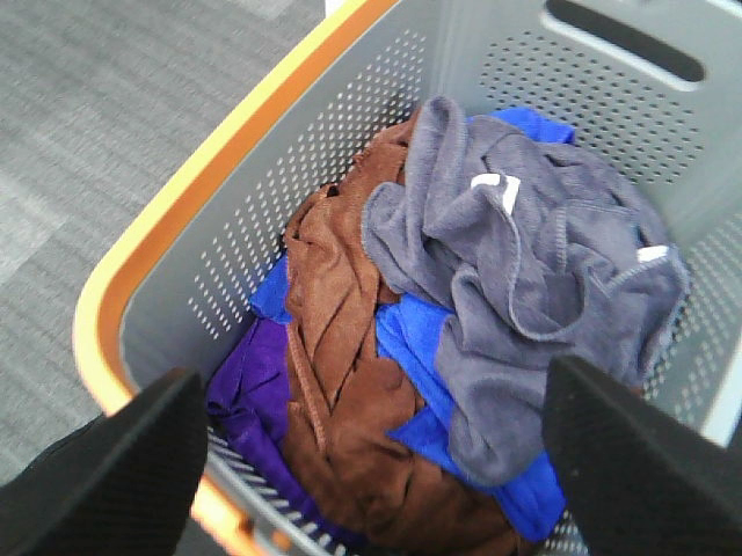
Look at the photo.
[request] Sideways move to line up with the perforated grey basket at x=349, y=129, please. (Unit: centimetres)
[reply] left 0.9
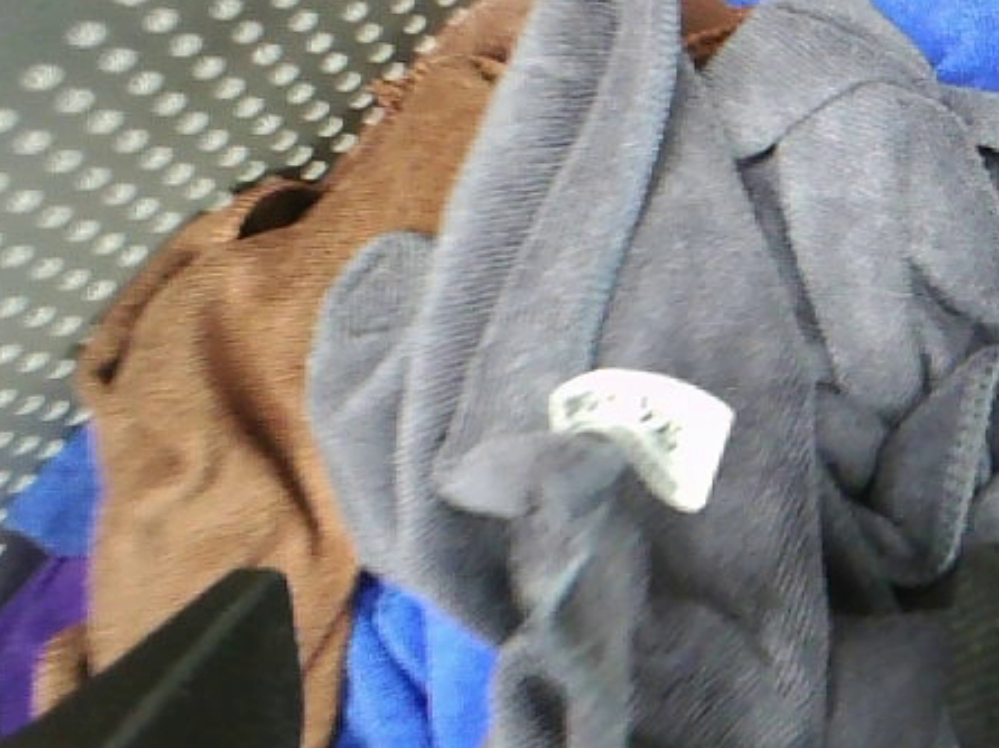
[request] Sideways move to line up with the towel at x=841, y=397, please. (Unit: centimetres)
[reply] right 5.4
